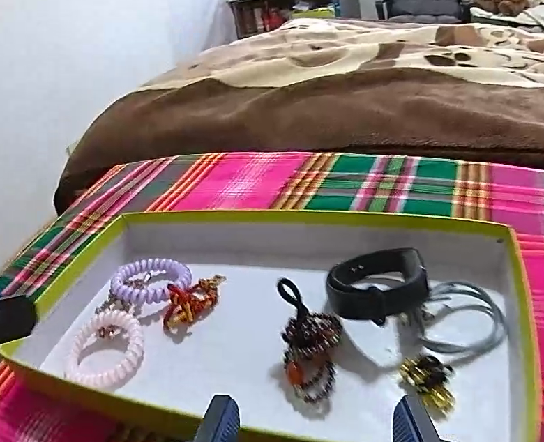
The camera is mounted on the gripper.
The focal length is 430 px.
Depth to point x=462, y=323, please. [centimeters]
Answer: 20.7 cm
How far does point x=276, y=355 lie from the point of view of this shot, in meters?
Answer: 0.214 m
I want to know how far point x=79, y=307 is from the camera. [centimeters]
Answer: 27.9 cm
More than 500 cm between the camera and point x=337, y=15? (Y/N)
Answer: N
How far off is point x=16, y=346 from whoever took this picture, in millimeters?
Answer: 224 mm
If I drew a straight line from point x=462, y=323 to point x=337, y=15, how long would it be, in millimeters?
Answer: 2592 mm
